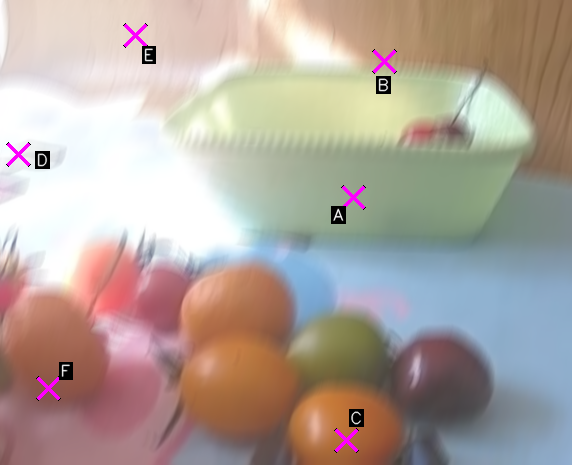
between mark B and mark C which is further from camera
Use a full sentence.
Ranking mark B and mark C by depth, the farther comes out as mark B.
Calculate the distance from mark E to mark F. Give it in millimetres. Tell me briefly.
Mark E and mark F are 445 mm apart.
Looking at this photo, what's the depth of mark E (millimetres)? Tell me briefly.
Mark E is at a depth of 562 mm.
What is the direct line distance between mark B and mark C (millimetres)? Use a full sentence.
The Euclidean distance from mark B to mark C measures 362 mm.
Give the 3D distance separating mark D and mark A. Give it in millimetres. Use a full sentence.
In the real scene, mark D and mark A are separated by 300 mm, point to point.
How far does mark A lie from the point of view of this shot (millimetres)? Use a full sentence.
The range from the camera to mark A is 274 mm.
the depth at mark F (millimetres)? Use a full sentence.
Seen from the camera, mark F lies at a depth of 188 mm.
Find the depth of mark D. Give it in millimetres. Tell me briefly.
Measured from the camera, mark D is 455 mm away.
